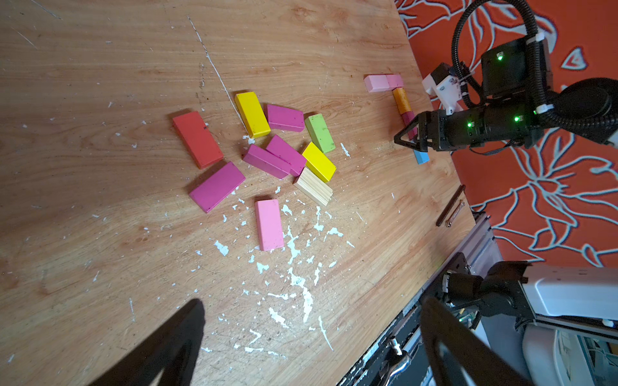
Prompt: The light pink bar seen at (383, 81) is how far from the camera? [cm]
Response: That's 47.5 centimeters.

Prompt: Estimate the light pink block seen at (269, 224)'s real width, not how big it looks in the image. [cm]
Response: It's about 3.2 centimeters across.

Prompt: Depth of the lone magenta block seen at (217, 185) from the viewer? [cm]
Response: Its depth is about 25.5 centimeters.

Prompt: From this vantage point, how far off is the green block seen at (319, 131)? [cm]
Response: Its depth is about 35.3 centimeters.

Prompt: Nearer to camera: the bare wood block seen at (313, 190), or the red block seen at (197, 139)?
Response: The red block.

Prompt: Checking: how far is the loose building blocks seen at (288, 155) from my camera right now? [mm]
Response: Around 311 millimeters.

